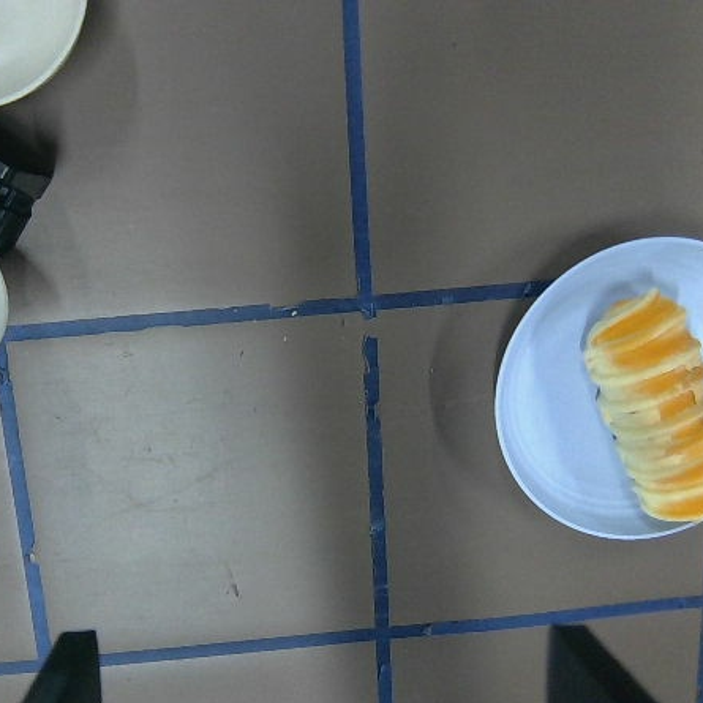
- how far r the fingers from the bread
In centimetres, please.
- 37.0 centimeters.
